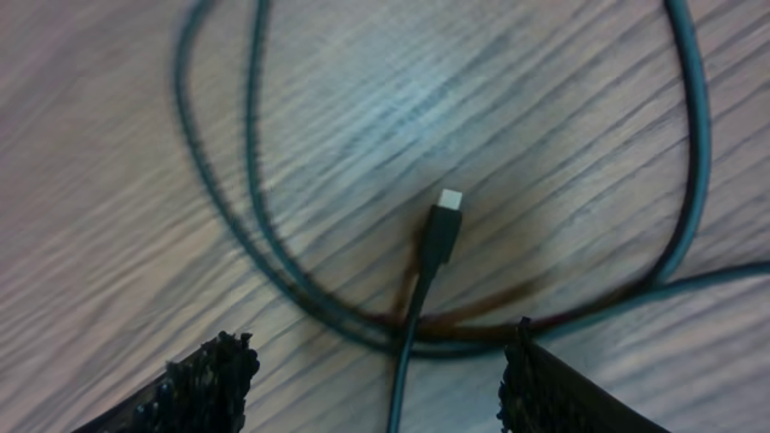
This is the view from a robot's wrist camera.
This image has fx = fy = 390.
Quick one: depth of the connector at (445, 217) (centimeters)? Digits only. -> 14.7
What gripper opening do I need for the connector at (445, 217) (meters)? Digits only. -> 0.013
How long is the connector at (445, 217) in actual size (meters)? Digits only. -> 0.032
